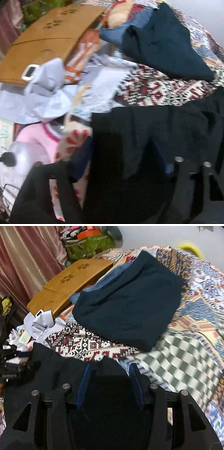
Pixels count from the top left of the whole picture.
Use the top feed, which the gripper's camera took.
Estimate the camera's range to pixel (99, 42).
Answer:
roughly 269mm
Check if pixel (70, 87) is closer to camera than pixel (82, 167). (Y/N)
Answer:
N
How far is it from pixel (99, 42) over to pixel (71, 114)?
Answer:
roughly 254mm
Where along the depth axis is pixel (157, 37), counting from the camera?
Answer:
roughly 188mm
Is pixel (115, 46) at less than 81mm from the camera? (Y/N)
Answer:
N
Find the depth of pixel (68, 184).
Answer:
roughly 49mm
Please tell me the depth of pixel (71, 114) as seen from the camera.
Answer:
roughly 131mm
